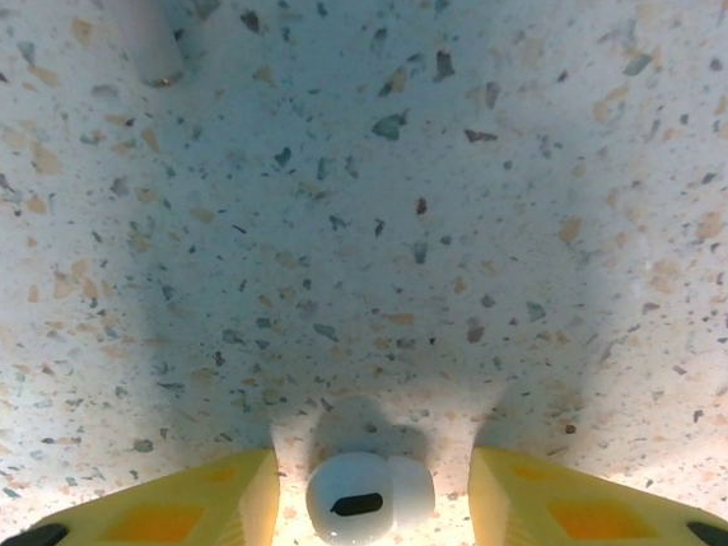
What is the depth value of the point at 392,245?
A: 1.3 cm
B: 4.0 cm
C: 7.3 cm
D: 2.3 cm
Answer: C
how far away is the point at 363,71 from the camera in this shot
A: 6.3 cm
B: 10.9 cm
Answer: A
In this picture, how far from the camera is the point at 360,21?
A: 47.6 cm
B: 12.1 cm
C: 6.1 cm
D: 24.0 cm
Answer: C
Give me the depth of the point at 532,199.
A: 7.0 cm
B: 4.8 cm
Answer: A
What's the range from the camera to the point at 542,353?
A: 5.0 cm
B: 3.1 cm
C: 8.0 cm
D: 12.9 cm
Answer: C
Find out if the point at 239,424 is farther than 10 cm from the camera
A: Yes
B: No
Answer: B
How far away from the viewer does the point at 404,136 sit?
A: 22.1 cm
B: 40.4 cm
C: 6.6 cm
D: 12.1 cm
Answer: C
